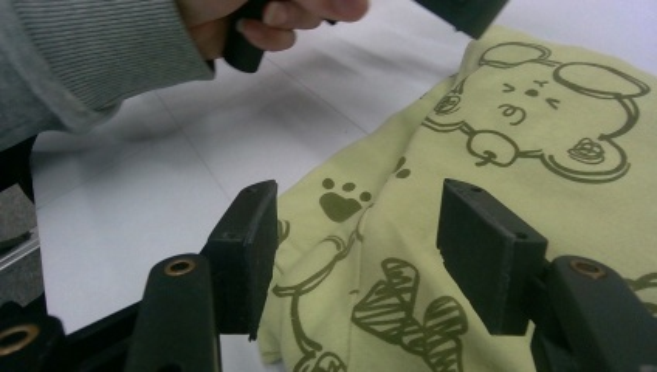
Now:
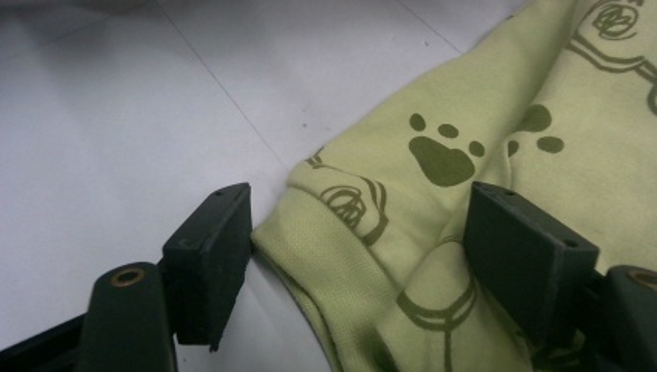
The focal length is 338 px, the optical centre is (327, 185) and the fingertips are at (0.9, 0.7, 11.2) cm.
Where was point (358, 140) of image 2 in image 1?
[287, 198]
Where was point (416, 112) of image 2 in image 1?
[327, 177]
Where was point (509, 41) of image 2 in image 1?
[396, 124]
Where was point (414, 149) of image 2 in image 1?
[322, 201]
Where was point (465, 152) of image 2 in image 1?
[357, 200]
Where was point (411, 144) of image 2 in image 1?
[321, 198]
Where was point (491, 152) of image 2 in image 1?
[375, 197]
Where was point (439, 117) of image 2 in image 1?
[344, 178]
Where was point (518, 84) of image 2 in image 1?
[396, 151]
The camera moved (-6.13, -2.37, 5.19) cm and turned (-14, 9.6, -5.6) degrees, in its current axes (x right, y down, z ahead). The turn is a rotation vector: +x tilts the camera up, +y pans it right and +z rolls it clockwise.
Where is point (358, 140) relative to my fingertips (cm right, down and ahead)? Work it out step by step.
Match in image 1: (287, 198)
Lens distortion: small
Corrected for the turn = (287, 198) rotated by (14, -9.6, 5.6) degrees = (229, 106)
Shift in x = 229 − 358 = -129 px
Pixels from centre = 229 − 327 = -98 px
Depth = (focal length × move right − pixels from centre × move ahead) ÷ shift = (338 × (-6.13) − (-98) × 5.19) ÷ (-129) = (-2071.94 − (-508.62)) ÷ (-129) = -1563.32 ÷ (-129) = 12.1 cm
Right of the camera = (x − centre x) × depth ÷ focal length = (358 − 327) × 12.1 ÷ 338 = 1.1 cm
Down from the camera = (y − centre y) × depth ÷ focal length = (140 − 185) × 12.1 ÷ 338 = -1.6 cm
From the fingertips = (right, down, depth) − fingertips = (1.1, -1.6, 12.1) − (0.9, 0.7, 11.2) = (0.2, -2.3, 0.9) cm
Between the fingers? no
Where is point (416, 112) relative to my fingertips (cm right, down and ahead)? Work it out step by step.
Match in image 1: (327, 177)
Lens distortion: small
Corrected for the turn = (327, 177) rotated by (14, -9.6, 5.6) degrees = (274, 89)
Shift in x = 274 − 416 = -142 px
Pixels from centre = 274 − 327 = -53 px
Depth = (focal length × move right − pixels from centre × move ahead) ÷ shift = (338 × (-6.13) − (-53) × 5.19) ÷ (-142) = (-2071.94 − (-275.07)) ÷ (-142) = -1796.87 ÷ (-142) = 12.7 cm
Right of the camera = (x − centre x) × depth ÷ focal length = (416 − 327) × 12.7 ÷ 338 = 3.3 cm
Down from the camera = (y − centre y) × depth ÷ focal length = (112 − 185) × 12.7 ÷ 338 = -2.7 cm
From the fingertips = (right, down, depth) − fingertips = (3.3, -2.7, 12.7) − (0.9, 0.7, 11.2) = (2.4, -3.4, 1.5) cm
Between the fingers? no
